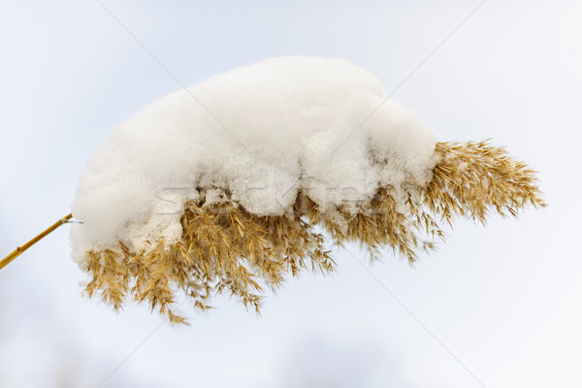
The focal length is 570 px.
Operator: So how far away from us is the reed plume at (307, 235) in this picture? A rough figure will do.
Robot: ~27 centimetres.
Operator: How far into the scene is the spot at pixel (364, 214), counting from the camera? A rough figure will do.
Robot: ~27 centimetres.
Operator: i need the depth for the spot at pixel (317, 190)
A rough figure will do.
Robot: ~26 centimetres.
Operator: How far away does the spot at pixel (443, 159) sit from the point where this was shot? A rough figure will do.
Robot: ~27 centimetres.
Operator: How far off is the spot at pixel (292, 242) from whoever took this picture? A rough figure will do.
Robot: ~27 centimetres.
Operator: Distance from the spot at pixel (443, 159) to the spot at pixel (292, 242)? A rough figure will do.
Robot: ~8 centimetres.
